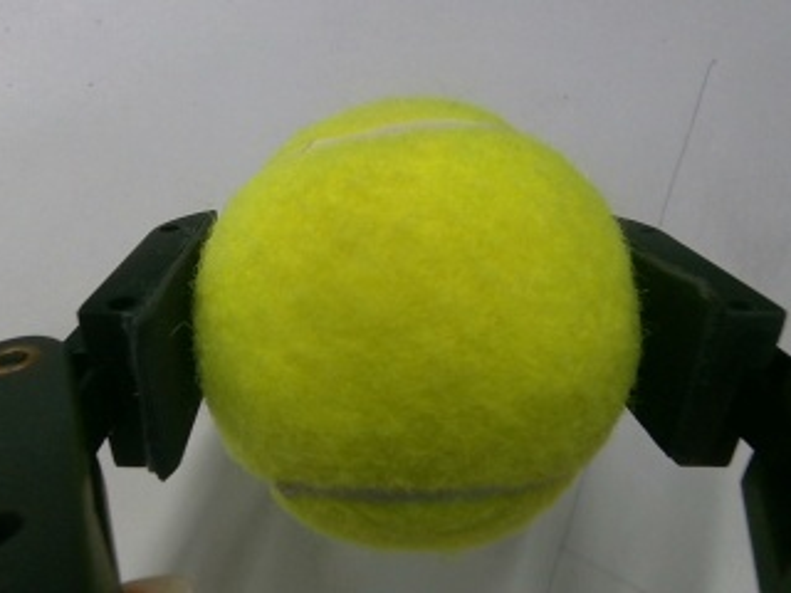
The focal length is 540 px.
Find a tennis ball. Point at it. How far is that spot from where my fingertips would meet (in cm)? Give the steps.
Where the fingertips would meet: pixel (389, 273), depth ≈ 10.8 cm
Tennis ball: pixel (418, 302), depth ≈ 6.8 cm
Ahead = object depth - fingertip depth = 6.8 - 10.8 = -4.0 cm
Right of the fingertips ≈ 0.2 cm
Down from the fingertips ≈ 0.5 cm
Straight-line distance = √(ahead² + right² + down²) = √((-4.0)² + 0.2² + 0.5²) = 4.0 cm
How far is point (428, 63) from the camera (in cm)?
18.4
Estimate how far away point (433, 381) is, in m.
0.069
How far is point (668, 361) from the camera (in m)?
0.085
